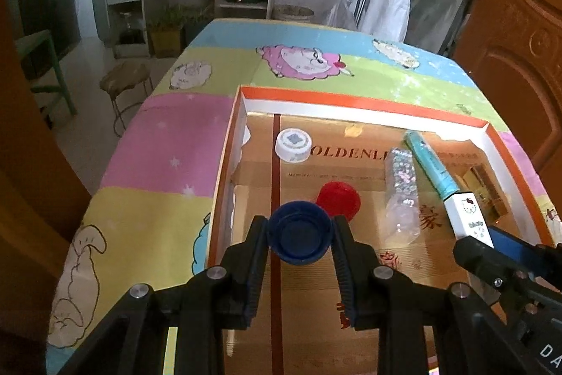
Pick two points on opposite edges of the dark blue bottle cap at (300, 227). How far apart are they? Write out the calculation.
Physical size: about 3.1 cm
Opposite edges: (300, 200), (300, 265)
Apparent size = 265 - 200 = 65 px
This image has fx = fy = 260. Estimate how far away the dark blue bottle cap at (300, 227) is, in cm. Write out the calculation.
Distance = focal length * physical size / apparent size = 260 * 3.1 / 65 = 12.4 cm
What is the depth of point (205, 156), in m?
0.205
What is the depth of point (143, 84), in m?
1.232
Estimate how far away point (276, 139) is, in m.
0.227
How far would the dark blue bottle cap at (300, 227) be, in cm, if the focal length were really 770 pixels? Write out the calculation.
Distance = focal length * physical size / apparent size = 770 * 3.1 / 65 = 36.7 cm
